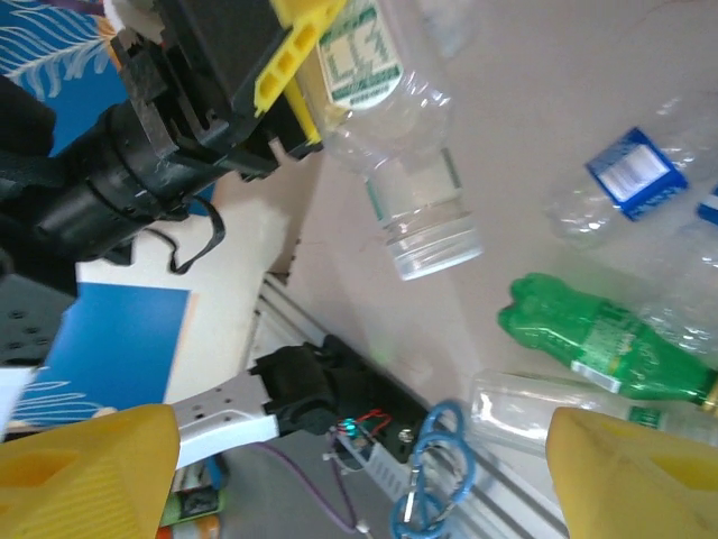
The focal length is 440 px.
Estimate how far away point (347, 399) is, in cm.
49.9
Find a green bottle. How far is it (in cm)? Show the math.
Position in the image: (585, 330)
Edges: (596, 383), (633, 314)
Span in the image = sqrt((633 - 596)^2 + (383 - 314)^2) = 78 px
True span ≈ 5.4 cm
Depth = focal length * true span / span in the image = 440 * 5.4 / 78 = 30.5 cm
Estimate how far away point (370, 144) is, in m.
0.18
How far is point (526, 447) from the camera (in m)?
0.34
